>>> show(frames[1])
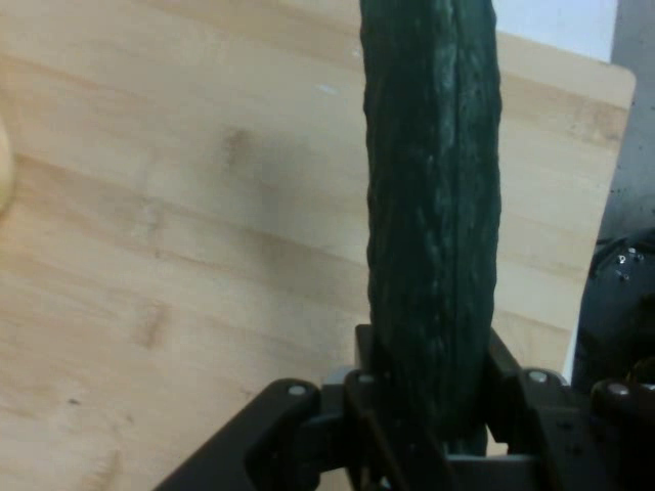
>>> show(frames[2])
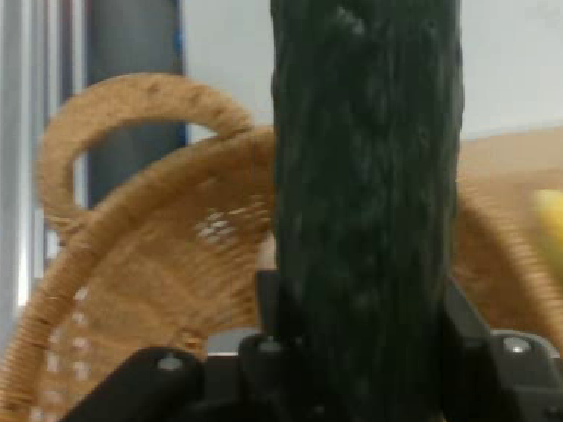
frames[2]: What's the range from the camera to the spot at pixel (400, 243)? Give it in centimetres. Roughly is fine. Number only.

14

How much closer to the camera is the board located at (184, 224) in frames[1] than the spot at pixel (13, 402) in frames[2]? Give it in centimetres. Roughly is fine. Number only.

8

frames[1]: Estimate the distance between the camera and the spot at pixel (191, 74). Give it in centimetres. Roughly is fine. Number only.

32

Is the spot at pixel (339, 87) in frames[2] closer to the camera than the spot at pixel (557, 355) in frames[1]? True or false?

True

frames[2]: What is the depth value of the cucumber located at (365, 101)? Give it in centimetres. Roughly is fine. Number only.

14

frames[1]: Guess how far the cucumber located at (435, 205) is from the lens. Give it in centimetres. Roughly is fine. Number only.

14

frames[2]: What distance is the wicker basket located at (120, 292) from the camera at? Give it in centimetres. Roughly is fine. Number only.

41

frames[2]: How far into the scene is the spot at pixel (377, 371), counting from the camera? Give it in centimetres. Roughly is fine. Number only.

15

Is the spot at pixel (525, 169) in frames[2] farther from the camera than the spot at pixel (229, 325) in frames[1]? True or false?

True

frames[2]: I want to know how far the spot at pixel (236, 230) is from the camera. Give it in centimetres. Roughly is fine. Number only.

41

